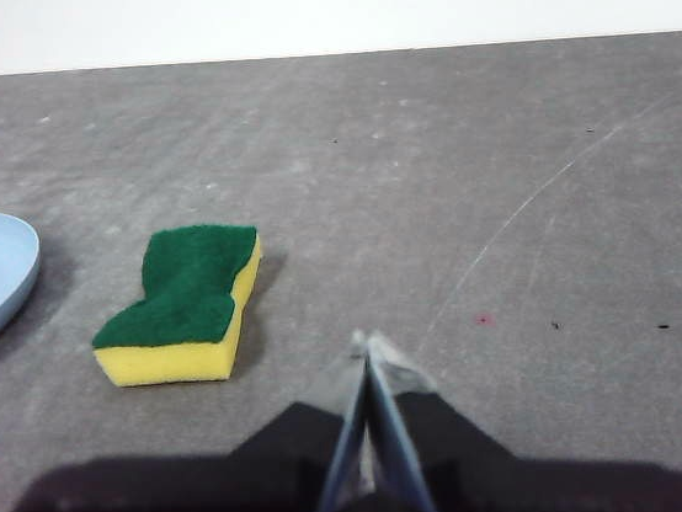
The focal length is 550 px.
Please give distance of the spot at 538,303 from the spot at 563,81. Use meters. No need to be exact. It's about 0.36 meters.
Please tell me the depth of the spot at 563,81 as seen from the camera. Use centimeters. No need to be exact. I'd say 58 centimeters.
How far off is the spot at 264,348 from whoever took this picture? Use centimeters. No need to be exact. The camera is 31 centimeters from the spot at 264,348.
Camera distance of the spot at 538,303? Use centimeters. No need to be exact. It's about 31 centimeters away.
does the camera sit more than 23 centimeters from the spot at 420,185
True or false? True
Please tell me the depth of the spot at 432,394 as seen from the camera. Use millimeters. Somewhere near 98 millimeters.
